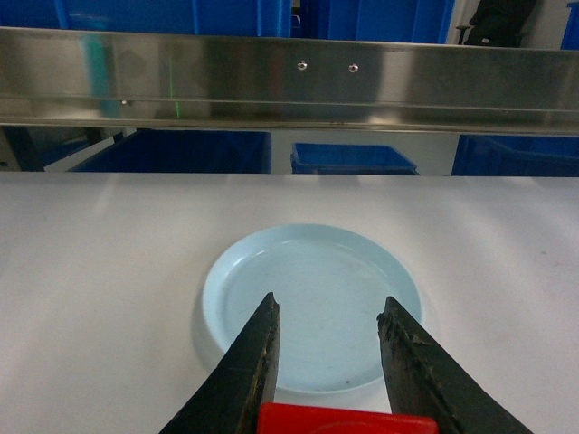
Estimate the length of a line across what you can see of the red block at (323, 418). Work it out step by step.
Actual span ≈ 3.3 cm
Edges: (259, 418), (430, 418)
Span in the image = 430 − 259 = 171 px
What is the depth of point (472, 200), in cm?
49.0
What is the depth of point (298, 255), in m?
0.37
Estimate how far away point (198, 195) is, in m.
0.47
